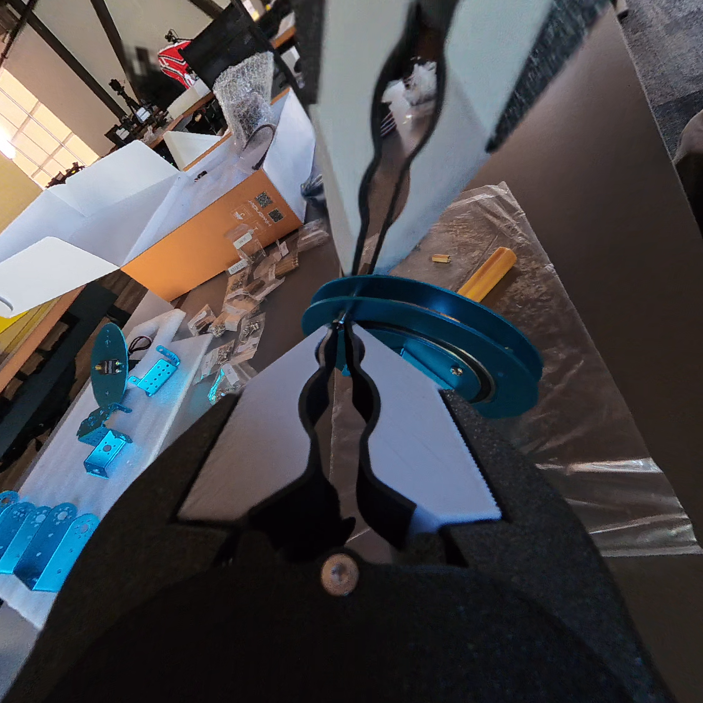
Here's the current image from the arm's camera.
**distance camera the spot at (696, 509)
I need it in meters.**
0.141 m

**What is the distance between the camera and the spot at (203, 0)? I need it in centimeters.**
494.1 cm

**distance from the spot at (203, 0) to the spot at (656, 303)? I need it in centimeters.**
734.4 cm

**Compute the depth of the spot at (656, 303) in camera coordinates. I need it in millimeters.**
193 mm

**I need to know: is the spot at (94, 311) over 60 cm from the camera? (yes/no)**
yes

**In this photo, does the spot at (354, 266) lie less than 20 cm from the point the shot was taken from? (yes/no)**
yes

